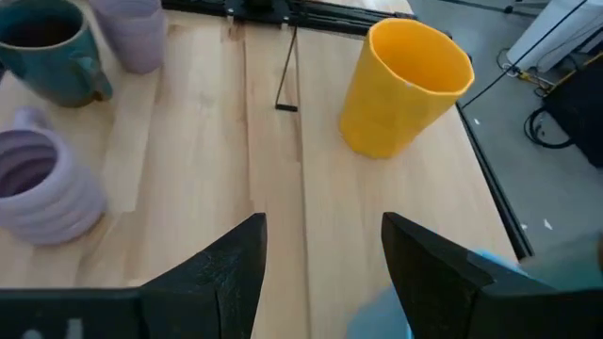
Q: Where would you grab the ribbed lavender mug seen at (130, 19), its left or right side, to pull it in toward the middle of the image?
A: Right.
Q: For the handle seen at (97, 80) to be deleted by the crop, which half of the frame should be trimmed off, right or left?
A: Left.
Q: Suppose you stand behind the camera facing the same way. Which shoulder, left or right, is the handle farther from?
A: Right.
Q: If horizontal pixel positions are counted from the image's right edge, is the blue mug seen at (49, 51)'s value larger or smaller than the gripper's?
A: Larger.
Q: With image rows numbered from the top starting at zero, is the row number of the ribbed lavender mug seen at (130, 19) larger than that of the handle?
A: No.
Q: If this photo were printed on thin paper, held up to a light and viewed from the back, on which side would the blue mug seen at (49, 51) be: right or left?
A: Right.
